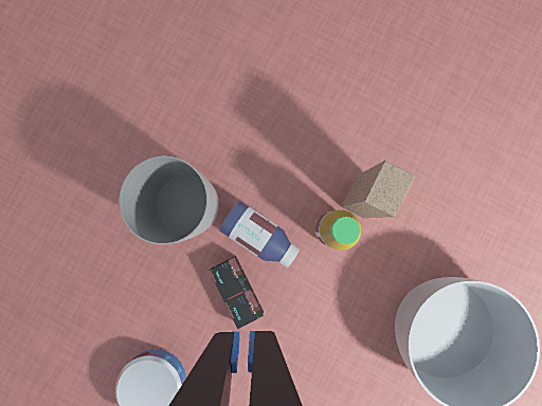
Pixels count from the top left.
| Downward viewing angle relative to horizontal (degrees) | 87° |
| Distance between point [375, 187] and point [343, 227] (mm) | 57 mm |
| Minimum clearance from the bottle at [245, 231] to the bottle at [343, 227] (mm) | 28 mm |
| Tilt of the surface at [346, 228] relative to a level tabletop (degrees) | 0° |
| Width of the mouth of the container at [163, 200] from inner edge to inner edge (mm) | 93 mm |
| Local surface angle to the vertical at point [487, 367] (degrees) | 13° |
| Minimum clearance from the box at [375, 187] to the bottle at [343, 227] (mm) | 9 mm |
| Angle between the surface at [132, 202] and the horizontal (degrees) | 89° |
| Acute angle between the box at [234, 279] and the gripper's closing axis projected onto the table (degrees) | 65° |
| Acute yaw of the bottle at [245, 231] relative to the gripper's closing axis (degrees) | 35° |
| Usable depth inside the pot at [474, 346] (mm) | 70 mm |
